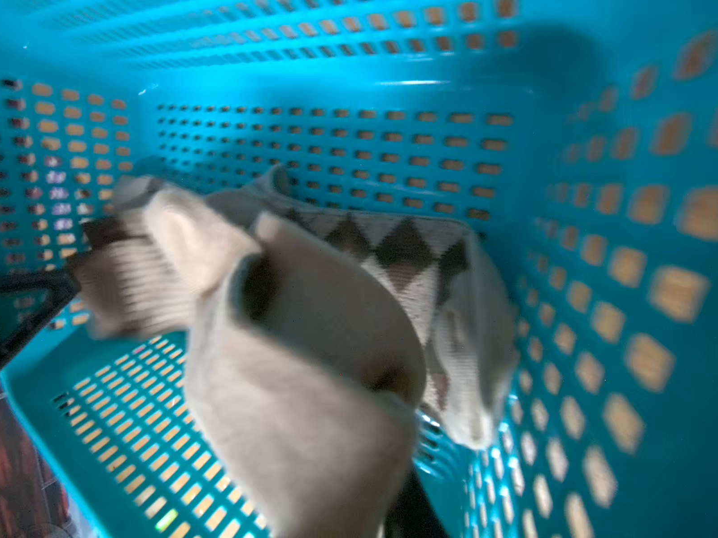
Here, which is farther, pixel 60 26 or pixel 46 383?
pixel 46 383

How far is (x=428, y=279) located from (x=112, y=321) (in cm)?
20.5

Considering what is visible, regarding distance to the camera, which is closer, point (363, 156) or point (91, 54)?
point (363, 156)

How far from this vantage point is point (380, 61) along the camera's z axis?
0.435 ft

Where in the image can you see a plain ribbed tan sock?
(311, 372)

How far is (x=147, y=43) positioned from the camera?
6.50 inches

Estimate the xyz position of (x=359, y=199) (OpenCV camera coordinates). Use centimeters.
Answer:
(0.0, -3.5, 16.1)

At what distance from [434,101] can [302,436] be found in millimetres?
131

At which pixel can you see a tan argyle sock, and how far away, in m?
(405, 261), 0.144 m

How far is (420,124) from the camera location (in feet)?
0.455

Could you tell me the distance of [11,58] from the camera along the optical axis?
0.166 meters

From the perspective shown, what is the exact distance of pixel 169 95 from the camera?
214mm

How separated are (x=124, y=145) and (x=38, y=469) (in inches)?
27.62

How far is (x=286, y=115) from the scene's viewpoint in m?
0.171

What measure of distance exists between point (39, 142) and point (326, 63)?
0.629 feet

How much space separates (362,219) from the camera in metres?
0.157

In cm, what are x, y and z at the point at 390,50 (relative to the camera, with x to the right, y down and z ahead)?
(1.3, -8.4, 12.4)

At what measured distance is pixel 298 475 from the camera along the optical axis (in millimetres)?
71

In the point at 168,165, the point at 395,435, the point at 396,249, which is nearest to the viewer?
the point at 395,435
